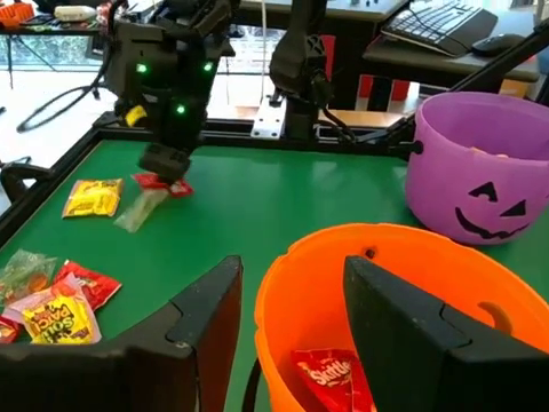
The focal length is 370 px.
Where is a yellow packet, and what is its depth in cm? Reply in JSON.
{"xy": [93, 197], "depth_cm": 51.9}
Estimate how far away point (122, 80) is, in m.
0.39
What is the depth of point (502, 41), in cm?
78.2
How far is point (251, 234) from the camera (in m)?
0.47
